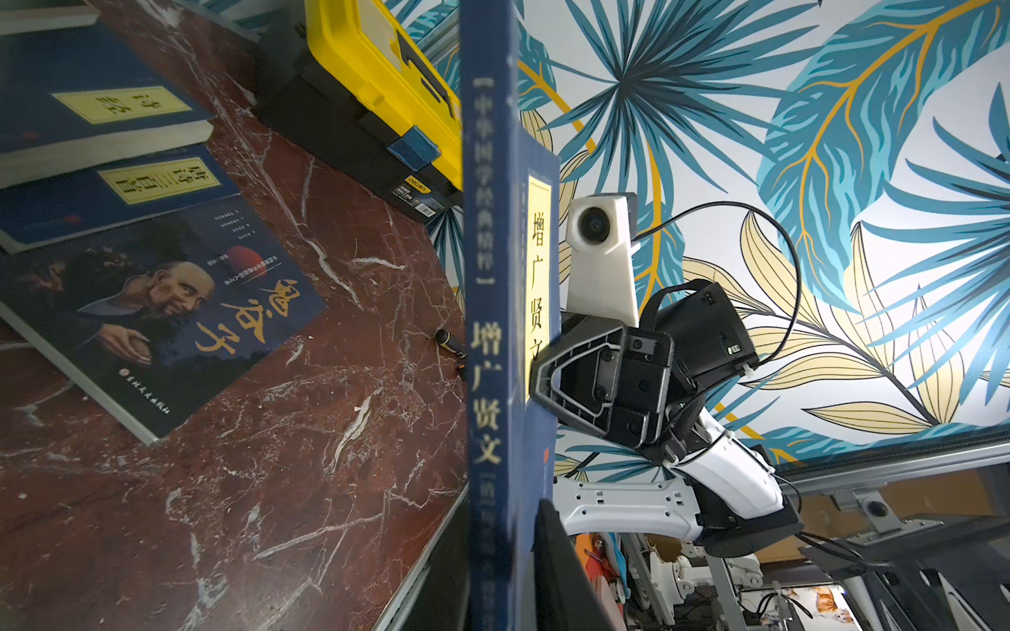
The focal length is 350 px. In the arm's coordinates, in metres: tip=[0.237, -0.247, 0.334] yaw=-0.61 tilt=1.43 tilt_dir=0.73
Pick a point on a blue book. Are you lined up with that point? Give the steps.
Blue book: at (149, 195)
Where the gripper would land if lowered straight down: (37, 629)
Offset right in the image ~ -0.133 m (measured parallel to the ground, though from here the point appears right of the landing spot)
Offset up in the image ~ 0.267 m
Image right, in the arm's axes = (cos(yaw), sin(yaw)) = (cos(-0.61), sin(-0.61)) = (0.820, -0.573)
Image up, in the arm's axes = (-sin(yaw), cos(yaw)) = (0.573, 0.820)
Move = offset right * image right + offset up * image up = -0.133 * (0.820, -0.573) + 0.267 * (0.573, 0.820) = (0.044, 0.295) m
Goal = tip + move = (0.237, -0.247) + (0.044, 0.295) = (0.281, 0.048) m
Length of the move = sqrt(0.044**2 + 0.295**2) = 0.298 m
Lined up (within 0.02 m)? 0.298 >= 0.02, so no
